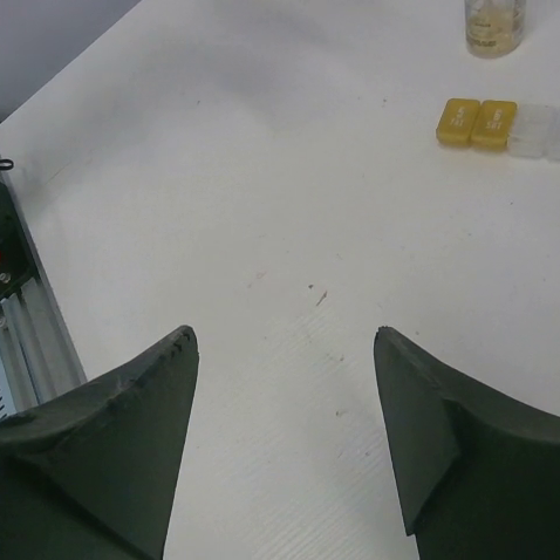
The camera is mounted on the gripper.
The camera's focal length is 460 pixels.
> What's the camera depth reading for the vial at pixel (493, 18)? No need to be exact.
The vial at pixel (493, 18) sits about 397mm away.
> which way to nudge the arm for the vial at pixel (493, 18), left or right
I'd say right.
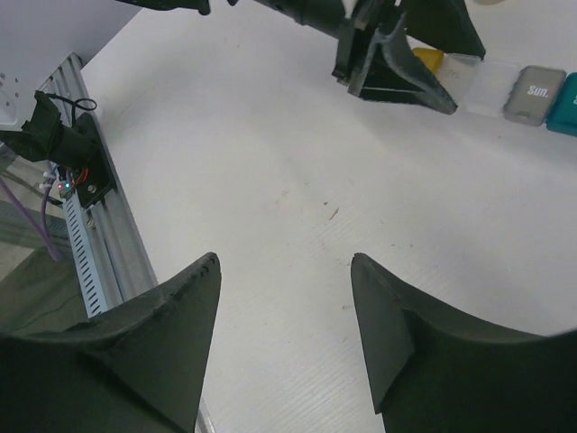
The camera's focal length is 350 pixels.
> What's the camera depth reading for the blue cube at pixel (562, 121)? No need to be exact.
The blue cube at pixel (562, 121) sits about 239mm away.
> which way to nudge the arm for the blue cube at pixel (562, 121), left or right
I'd say right.
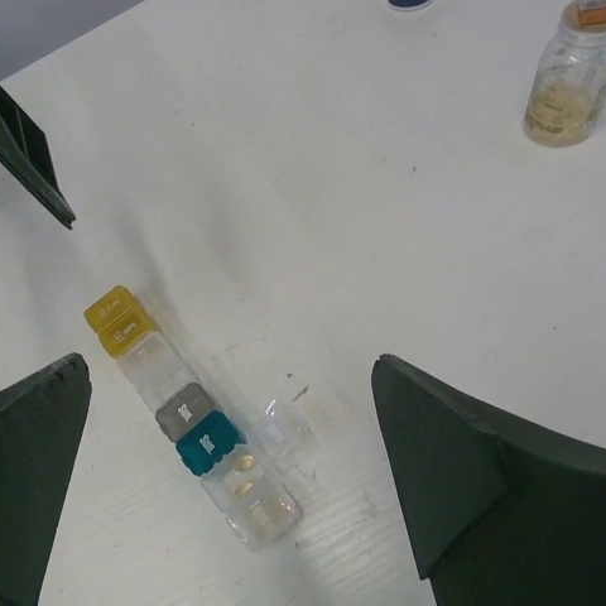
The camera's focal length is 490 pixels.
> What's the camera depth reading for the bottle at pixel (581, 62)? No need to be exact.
The bottle at pixel (581, 62) sits about 331mm away.
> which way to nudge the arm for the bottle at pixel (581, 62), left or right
I'd say right.
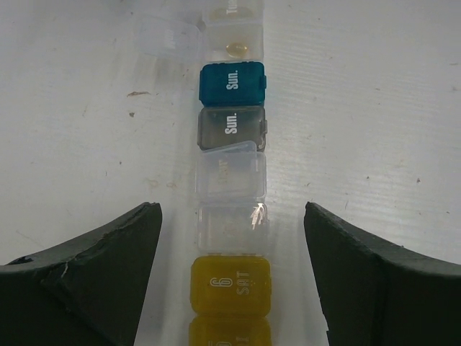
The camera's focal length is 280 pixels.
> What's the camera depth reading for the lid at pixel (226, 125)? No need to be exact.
The lid at pixel (226, 125) sits about 164mm away.
